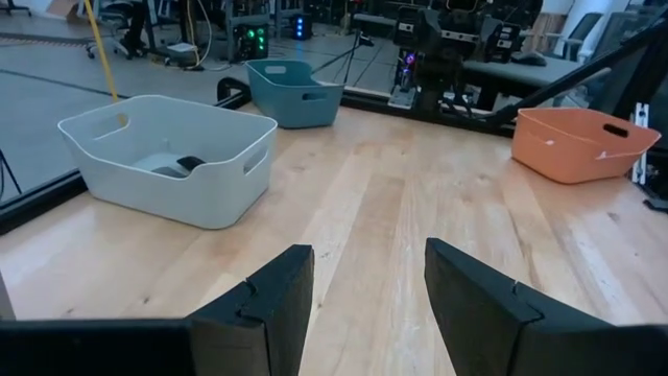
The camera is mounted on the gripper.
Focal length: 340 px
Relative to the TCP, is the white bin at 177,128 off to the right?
no
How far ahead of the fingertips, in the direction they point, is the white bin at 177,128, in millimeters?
Looking down the gripper's axis, the fingertips are behind the white bin at 177,128 by 351 mm.
